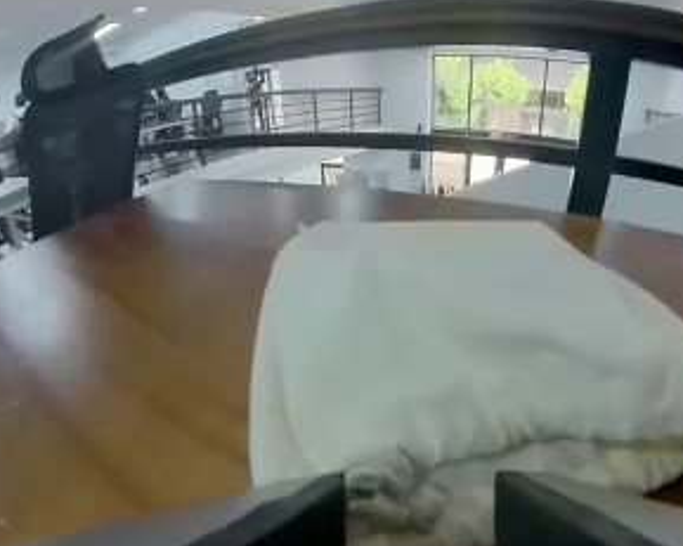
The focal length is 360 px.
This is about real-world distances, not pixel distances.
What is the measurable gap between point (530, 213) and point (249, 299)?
338mm

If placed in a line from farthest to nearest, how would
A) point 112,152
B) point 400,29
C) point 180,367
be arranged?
point 112,152, point 400,29, point 180,367

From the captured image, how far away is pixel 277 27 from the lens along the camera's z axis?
0.595 m

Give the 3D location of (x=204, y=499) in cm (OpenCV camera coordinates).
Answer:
(-6.1, 9.3, 13.4)

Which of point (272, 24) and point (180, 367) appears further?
point (272, 24)

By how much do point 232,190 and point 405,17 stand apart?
38.4cm

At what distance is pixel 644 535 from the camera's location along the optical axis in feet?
0.154

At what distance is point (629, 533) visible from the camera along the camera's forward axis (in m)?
0.050

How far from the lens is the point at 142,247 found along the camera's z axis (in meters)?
0.416

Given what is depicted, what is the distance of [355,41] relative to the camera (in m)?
0.541

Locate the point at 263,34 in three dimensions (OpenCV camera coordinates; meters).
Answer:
(-0.158, -0.440, 0.614)

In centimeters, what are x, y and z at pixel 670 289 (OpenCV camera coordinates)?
(27.7, 0.9, 22.5)

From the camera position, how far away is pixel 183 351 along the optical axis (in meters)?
0.229

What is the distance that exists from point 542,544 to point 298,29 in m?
0.719

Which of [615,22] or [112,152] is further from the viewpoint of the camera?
[112,152]

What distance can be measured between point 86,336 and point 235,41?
24.99 inches

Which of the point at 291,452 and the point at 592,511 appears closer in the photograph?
the point at 592,511

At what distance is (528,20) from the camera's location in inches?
15.16

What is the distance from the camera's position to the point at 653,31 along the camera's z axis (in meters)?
0.304

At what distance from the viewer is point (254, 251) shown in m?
0.361

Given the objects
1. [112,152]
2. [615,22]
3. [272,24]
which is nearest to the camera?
[615,22]

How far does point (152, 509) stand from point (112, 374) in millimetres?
112

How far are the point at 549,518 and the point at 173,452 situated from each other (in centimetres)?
16.2
